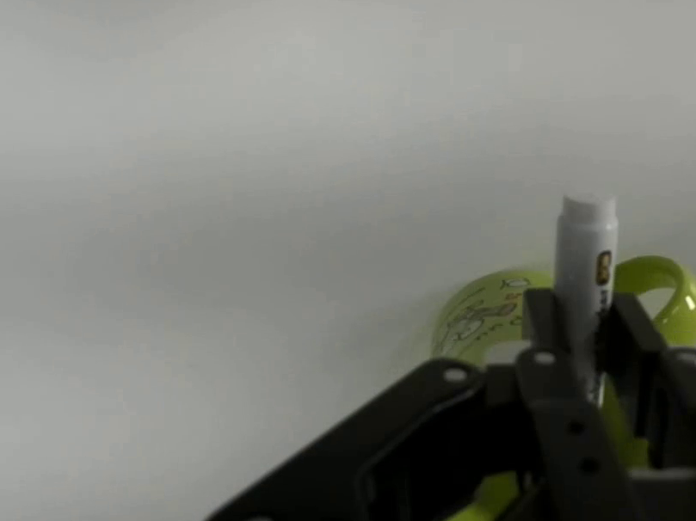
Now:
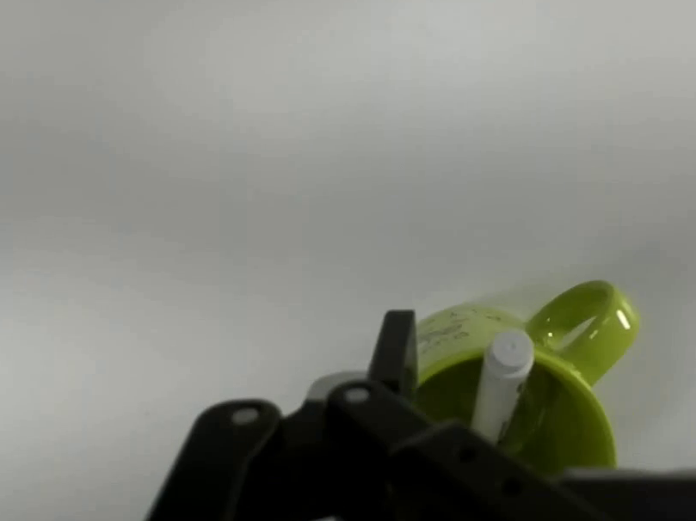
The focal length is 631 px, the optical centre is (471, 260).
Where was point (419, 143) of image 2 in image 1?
[471, 93]
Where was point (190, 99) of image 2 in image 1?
[225, 37]
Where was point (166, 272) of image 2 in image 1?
[204, 221]
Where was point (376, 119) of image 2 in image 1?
[425, 66]
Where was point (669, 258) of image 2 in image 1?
out of view
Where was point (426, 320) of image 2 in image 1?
[470, 282]
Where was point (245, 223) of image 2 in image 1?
[285, 174]
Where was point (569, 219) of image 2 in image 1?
[628, 182]
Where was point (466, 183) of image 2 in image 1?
[520, 139]
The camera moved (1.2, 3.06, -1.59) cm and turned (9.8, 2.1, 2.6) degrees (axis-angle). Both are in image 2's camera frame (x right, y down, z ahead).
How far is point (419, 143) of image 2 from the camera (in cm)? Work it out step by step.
Match in image 1: (471, 93)
Lens distortion: small
Without the rotation = (471, 93) rotated by (-9.8, -2.1, -2.6) degrees = (443, 205)
Parallax in y = 205 - 143 = 62 px
Pixels from centre = 205 - 260 = -55 px
Depth = (focal length × move down - pixels from centre × move ahead) / parallax = (631 × 3.06 - (-55) × (-1.59)) / 62 = (1930.86 - 87.45) / 62 = 1843.41 / 62 = 29.7 cm
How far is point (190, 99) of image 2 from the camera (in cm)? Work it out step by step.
Match in image 1: (225, 37)
Lens distortion: small
Without the rotation = (225, 37) rotated by (-9.8, -2.1, -2.6) degrees = (202, 162)
Parallax in y = 162 - 99 = 63 px
Pixels from centre = 162 - 260 = -98 px
Depth = (focal length × move down - pixels from centre × move ahead) / parallax = (631 × 3.06 - (-98) × (-1.59)) / 63 = (1930.86 - 155.82) / 63 = 1775.04 / 63 = 28.2 cm
